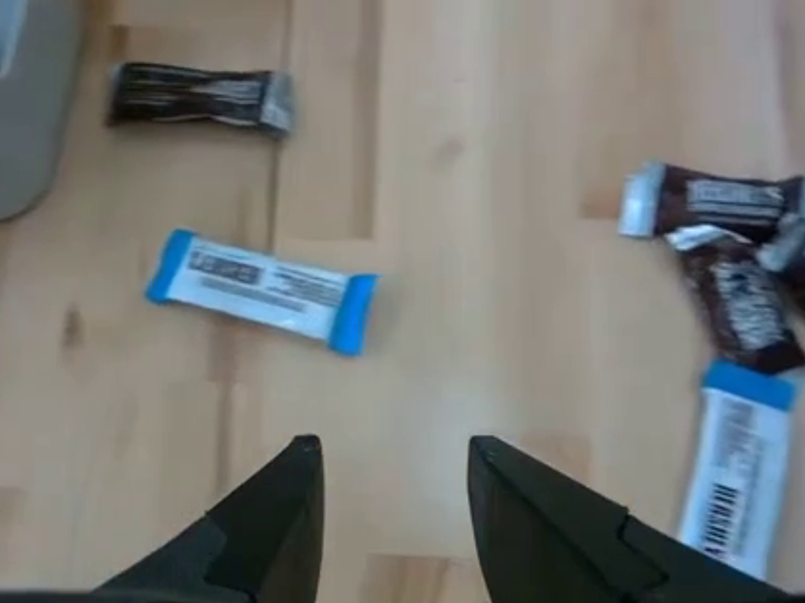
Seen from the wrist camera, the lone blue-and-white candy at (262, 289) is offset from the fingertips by 4.2 centimeters left.
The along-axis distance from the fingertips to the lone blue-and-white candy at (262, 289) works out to 15.0 centimeters.
